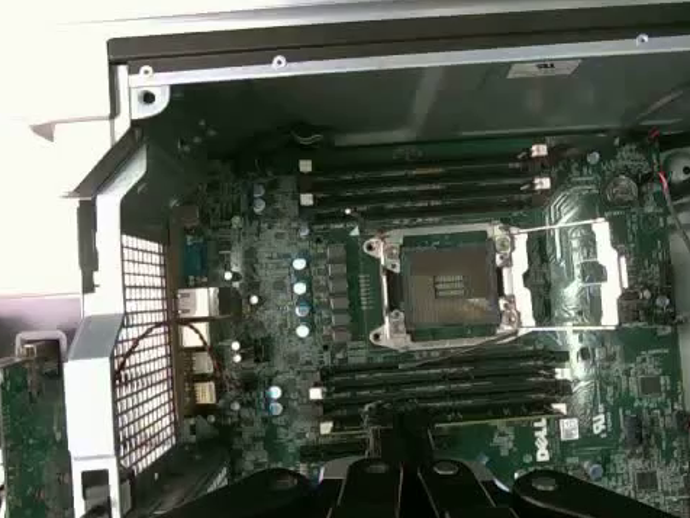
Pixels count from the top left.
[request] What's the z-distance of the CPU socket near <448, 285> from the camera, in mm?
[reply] About 352 mm
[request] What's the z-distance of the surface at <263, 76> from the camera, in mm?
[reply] About 214 mm
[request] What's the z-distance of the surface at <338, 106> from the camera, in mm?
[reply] About 288 mm
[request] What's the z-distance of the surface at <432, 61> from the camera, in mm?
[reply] About 212 mm
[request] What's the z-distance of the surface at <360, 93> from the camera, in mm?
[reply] About 269 mm
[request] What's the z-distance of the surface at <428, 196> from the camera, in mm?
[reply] About 357 mm
